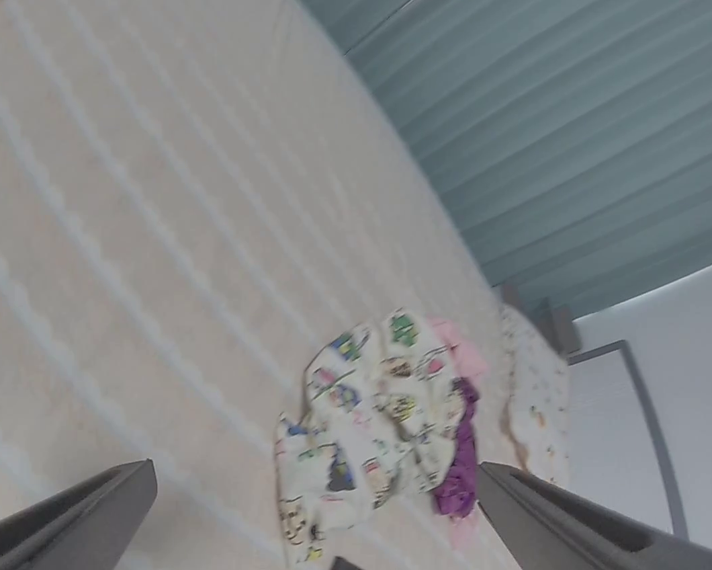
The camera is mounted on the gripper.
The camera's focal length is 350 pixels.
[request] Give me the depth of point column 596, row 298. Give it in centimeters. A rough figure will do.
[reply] 163
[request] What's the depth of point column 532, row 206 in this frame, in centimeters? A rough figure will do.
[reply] 153
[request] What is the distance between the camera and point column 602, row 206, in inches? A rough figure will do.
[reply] 56
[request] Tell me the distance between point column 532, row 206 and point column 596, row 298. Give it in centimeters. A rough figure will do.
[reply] 61
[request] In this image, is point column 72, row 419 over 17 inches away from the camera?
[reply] no
